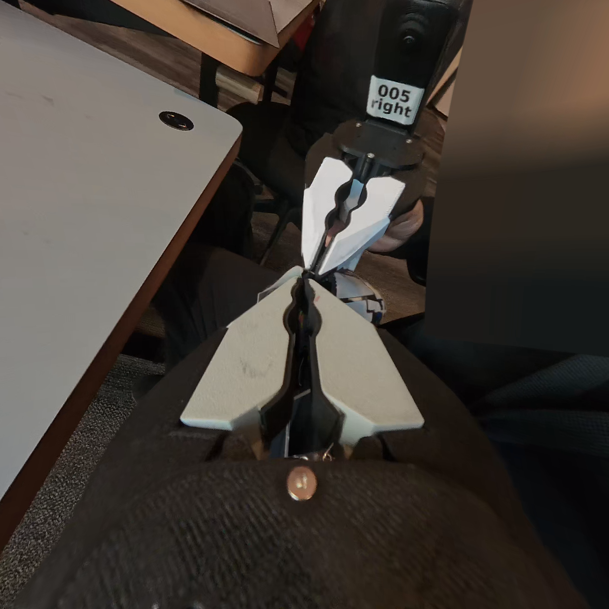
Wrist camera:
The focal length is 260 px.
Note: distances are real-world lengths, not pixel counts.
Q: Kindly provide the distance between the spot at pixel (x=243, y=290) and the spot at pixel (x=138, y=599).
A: roughly 32.3 centimeters
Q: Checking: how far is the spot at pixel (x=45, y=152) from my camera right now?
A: roughly 19.8 centimeters
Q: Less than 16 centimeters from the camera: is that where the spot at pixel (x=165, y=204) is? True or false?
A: false
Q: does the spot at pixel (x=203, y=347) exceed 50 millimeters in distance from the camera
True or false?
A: true
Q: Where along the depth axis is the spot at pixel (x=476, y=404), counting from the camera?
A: roughly 15.7 centimeters
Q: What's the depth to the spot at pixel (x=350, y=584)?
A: roughly 3.9 centimeters
